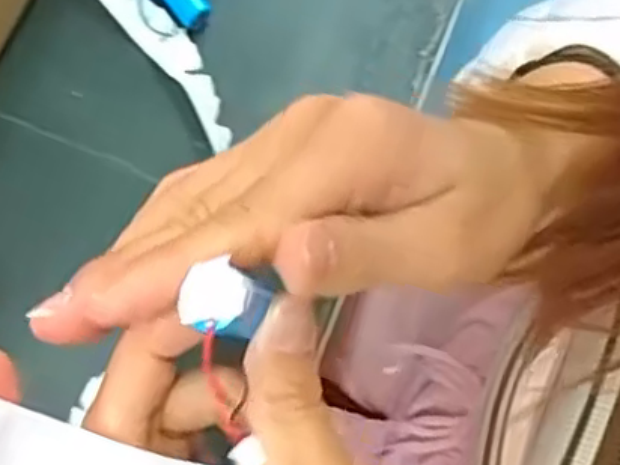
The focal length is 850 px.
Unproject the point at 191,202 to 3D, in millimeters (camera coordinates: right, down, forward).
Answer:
(-30, -8, 213)

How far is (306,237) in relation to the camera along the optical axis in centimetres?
19.5

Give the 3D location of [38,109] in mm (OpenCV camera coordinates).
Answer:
(-115, -52, 354)

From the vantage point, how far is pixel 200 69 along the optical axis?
365 mm

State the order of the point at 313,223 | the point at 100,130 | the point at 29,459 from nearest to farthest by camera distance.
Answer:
the point at 29,459 < the point at 313,223 < the point at 100,130

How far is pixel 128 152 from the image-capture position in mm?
355

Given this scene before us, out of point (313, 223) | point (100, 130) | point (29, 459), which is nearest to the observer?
point (29, 459)

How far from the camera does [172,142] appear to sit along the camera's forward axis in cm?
35.6

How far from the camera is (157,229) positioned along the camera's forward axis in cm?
20.9

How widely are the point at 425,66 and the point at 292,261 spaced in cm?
20.6

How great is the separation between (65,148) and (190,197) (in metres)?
0.157

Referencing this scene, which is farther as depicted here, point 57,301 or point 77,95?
point 77,95

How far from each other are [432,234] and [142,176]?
174 millimetres

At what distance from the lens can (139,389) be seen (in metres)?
0.195

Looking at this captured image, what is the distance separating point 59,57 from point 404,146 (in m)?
0.205

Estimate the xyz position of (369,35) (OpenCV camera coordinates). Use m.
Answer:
(0.027, -0.089, 0.380)

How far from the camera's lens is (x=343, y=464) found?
0.619 feet

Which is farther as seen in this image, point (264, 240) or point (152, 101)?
point (152, 101)

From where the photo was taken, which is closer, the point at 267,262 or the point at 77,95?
the point at 267,262

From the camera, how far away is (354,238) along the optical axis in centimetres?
20.3

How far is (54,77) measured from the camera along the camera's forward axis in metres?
0.356

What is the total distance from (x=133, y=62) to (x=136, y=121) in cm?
2.6

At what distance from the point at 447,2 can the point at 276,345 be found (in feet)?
0.792
